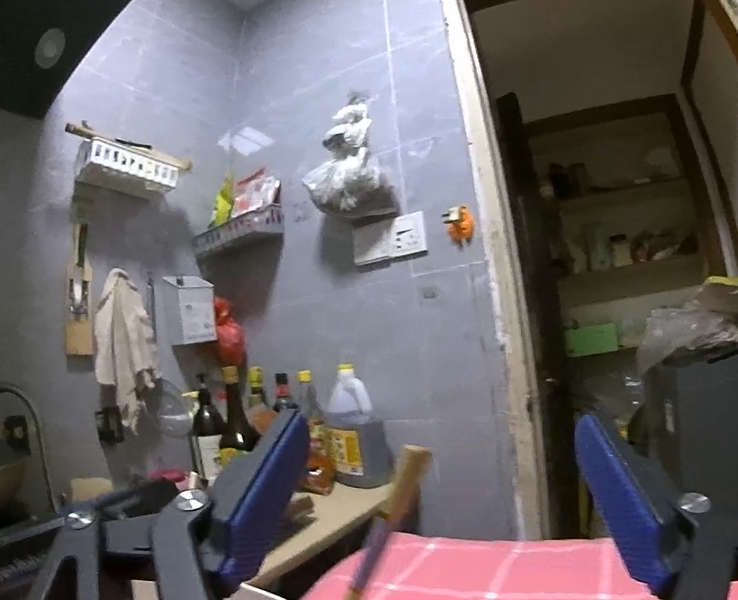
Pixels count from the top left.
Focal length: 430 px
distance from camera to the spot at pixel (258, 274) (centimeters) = 112
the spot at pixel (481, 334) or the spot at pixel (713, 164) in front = spot at pixel (481, 334)
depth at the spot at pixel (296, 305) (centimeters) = 104
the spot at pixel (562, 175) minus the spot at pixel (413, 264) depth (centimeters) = 105
